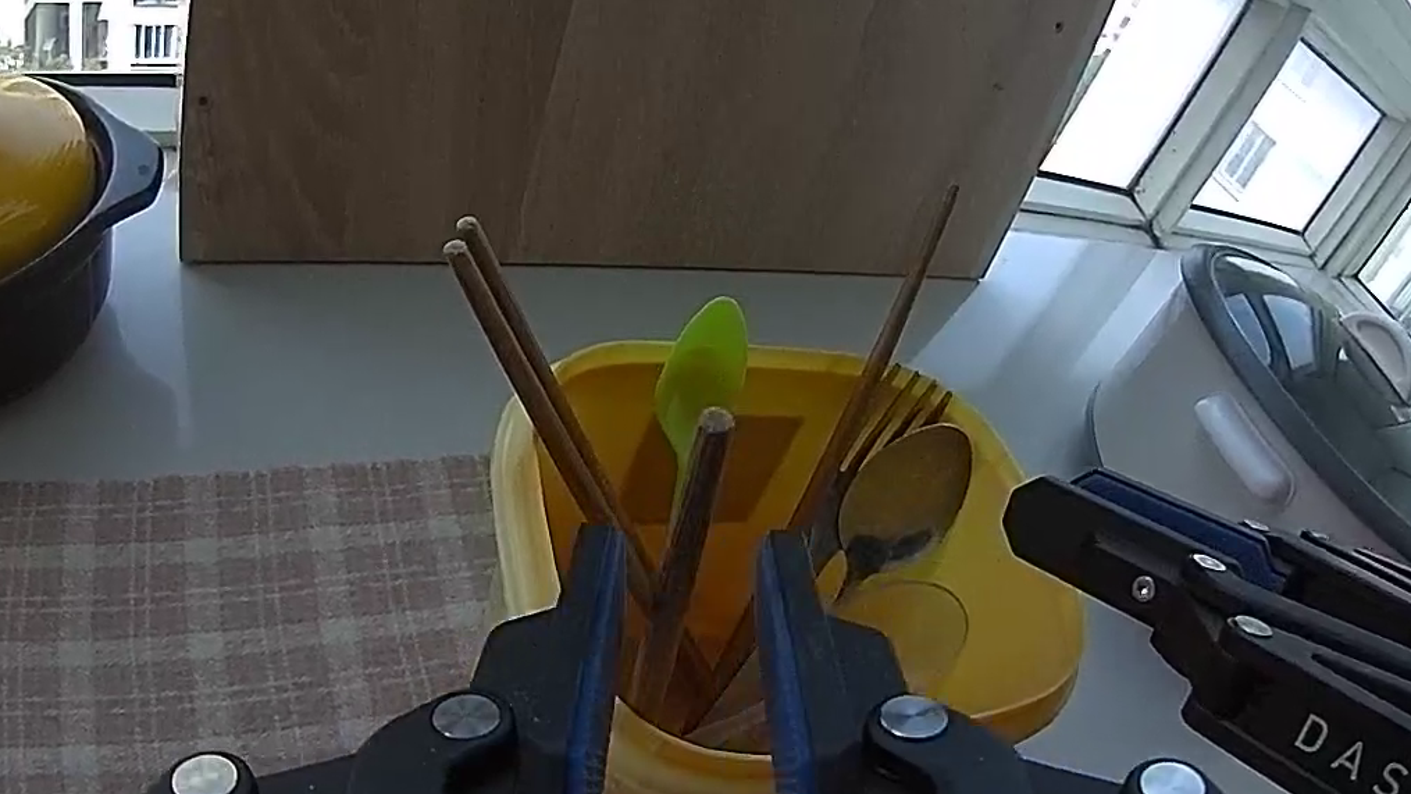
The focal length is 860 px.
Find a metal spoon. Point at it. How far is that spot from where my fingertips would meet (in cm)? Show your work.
Where the fingertips would meet: at (681, 558), depth ≈ 13.1 cm
Metal spoon: at (905, 495), depth ≈ 24.4 cm
Ahead = object depth − fingertip depth = 24.4 − 13.1 = 11.3 cm
Right of the fingertips ≈ 6.6 cm
Down from the fingertips ≈ 1.2 cm
Distance = √(ahead² + right² + down²) = √(11.3² + 6.6² + 1.2²) = 13.1 cm
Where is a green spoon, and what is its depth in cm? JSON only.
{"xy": [704, 363], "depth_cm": 20.9}
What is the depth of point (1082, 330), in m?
0.649
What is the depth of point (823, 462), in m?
0.243
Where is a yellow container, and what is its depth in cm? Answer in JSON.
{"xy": [975, 627], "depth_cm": 22.5}
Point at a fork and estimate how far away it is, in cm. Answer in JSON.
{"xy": [898, 398], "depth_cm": 24.5}
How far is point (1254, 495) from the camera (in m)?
0.341
